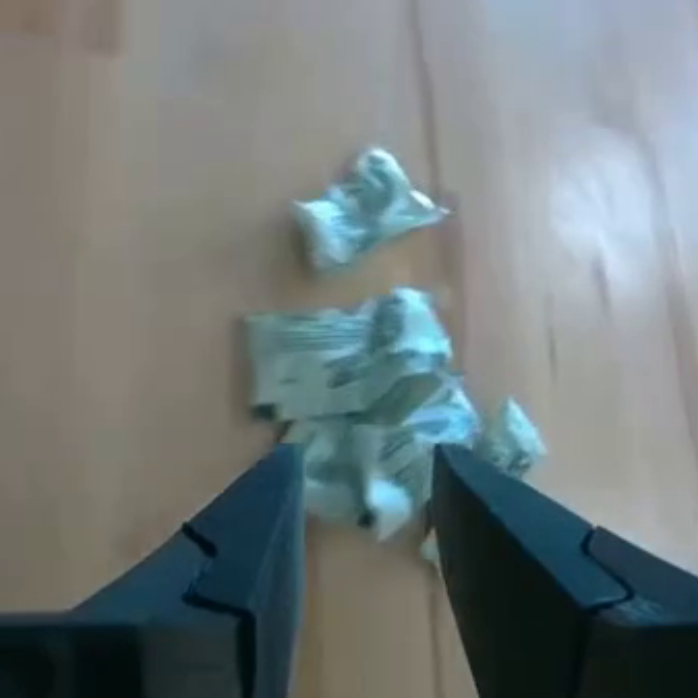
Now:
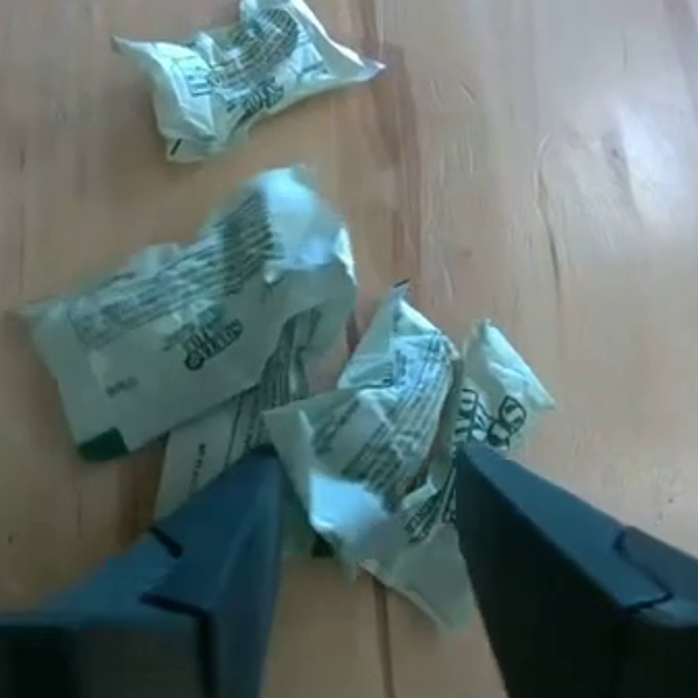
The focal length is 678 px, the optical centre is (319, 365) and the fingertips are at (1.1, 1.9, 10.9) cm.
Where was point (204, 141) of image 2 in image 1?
[336, 266]
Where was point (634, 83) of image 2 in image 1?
[615, 220]
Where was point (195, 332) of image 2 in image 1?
[341, 366]
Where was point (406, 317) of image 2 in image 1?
[454, 398]
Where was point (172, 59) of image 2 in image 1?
[324, 214]
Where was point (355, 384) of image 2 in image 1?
[413, 427]
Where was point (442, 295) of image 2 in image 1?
[478, 372]
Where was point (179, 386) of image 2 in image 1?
[321, 393]
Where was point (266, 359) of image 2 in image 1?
[380, 396]
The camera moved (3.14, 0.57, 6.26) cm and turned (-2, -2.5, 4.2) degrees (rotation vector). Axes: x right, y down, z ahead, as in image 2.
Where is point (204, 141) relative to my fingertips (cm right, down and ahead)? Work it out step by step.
In image 1: (336, 266)
Lens distortion: small
Corrected for the turn = (336, 266) rotated by (2, 2.5, -4.2) degrees = (358, 239)
Disparity in x = 358 - 204 = 154 px
Pixels from centre = 358 - 319 = 39 px
Depth = (focal length * move right - pixels from centre * move ahead) / disparity = (678 * 3.14 - 39 * 6.26) / 154 = (2128.92 - 244.14) / 154 = 1884.78 / 154 = 12.2 cm
Right of the camera = (x - centre x) * depth / focal length = (204 - 319) * 12.2 / 678 = -2.1 cm
Down from the camera = (y - centre y) * depth / focal length = (141 - 365) * 12.2 / 678 = -4.0 cm
From the fingertips = (right, down, depth) - fingertips = (-2.1, -4.0, 12.2) - (1.1, 1.9, 10.9) = (-3.2, -5.9, 1.3) cm
Between the fingers? no
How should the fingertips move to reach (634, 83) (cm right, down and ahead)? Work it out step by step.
In image 1: (615, 220)
Lens distortion: small
Corrected for the turn = (615, 220) rotated by (2, 2.5, -4.2) degrees = (641, 169)
Disparity in y = 169 - 83 = 86 px
Pixels from centre = 169 - 365 = -196 px
Depth = (focal length * move down - pixels from centre * move ahead) / disparity = (678 * 0.57 - (-196) * 6.26) / 86 = (386.46 - (-1226.96)) / 86 = 1613.42 / 86 = 18.8 cm
Right of the camera ≈ 8.9 cm
Down from the camera ≈ -7.9 cm
From the fingertips = (right, down, depth) - fingertips = (8.9, -7.9, 18.8) - (1.1, 1.9, 10.9) = (7.8, -9.8, 7.9) cm
Between the fingers? no
